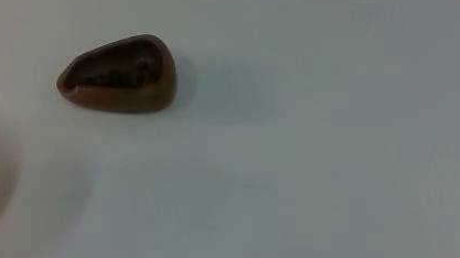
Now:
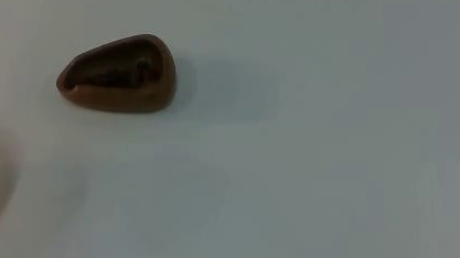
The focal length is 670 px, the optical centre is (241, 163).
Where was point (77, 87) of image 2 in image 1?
[78, 88]
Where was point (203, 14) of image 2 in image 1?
[203, 15]
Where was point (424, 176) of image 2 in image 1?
[424, 176]
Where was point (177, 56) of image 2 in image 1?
[177, 56]
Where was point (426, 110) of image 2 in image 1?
[426, 110]
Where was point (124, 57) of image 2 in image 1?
[124, 58]
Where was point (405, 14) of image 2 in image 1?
[405, 14]
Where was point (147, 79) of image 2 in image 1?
[147, 80]
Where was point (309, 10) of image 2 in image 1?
[309, 10]
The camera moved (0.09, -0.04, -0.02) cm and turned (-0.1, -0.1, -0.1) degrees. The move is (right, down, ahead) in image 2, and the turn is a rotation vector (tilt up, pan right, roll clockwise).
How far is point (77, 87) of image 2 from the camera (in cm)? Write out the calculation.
Same point in image 1: (78, 88)
Lens distortion: small
Without the rotation = (78, 88) rotated by (0.1, 0.1, 0.1) degrees = (79, 87)
Disparity in x = 79 − 77 = 2 px, too small to triangulate
Estimated depth ≈ 53.1 cm
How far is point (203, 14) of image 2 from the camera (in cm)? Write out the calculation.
Same point in image 1: (203, 15)
Lens distortion: small
Without the rotation = (203, 15) rotated by (0.1, 0.1, 0.1) degrees = (204, 14)
Disparity in x = 204 − 203 = 1 px, too small to triangulate
Estimated depth ≈ 62.0 cm
